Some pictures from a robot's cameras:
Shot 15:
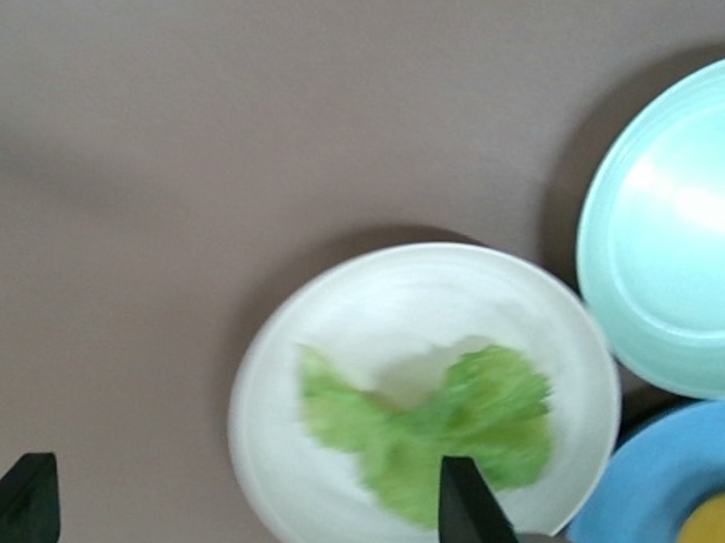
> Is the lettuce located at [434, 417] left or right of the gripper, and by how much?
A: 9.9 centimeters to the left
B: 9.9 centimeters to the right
B
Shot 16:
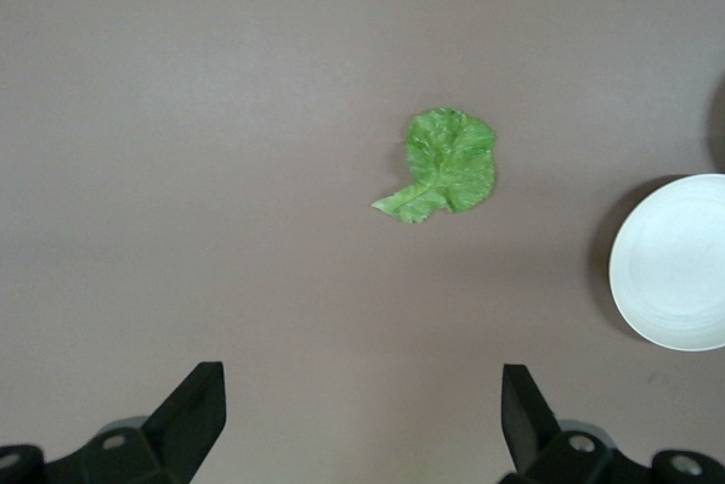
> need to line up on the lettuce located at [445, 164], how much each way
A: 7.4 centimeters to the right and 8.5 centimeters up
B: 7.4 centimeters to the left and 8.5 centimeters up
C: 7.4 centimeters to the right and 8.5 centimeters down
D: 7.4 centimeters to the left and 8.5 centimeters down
A
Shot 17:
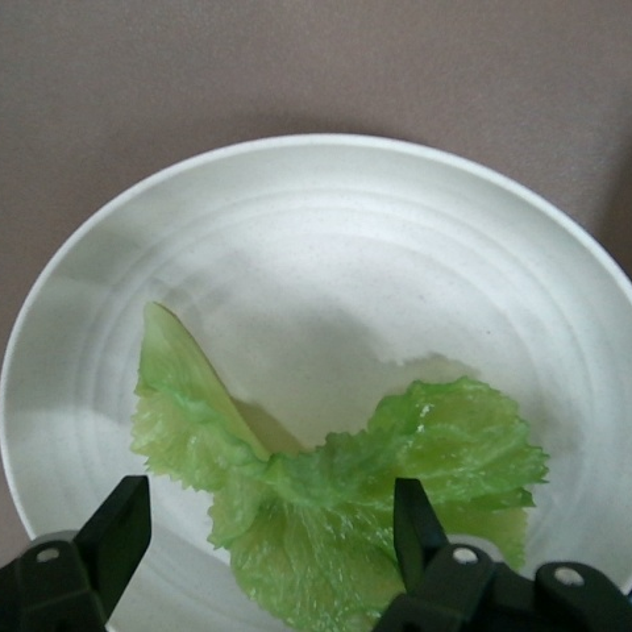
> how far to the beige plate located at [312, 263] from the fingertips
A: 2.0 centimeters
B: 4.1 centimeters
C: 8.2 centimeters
C
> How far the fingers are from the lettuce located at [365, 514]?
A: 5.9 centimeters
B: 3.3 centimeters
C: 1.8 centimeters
B
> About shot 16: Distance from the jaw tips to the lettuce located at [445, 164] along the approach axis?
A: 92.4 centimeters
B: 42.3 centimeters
B
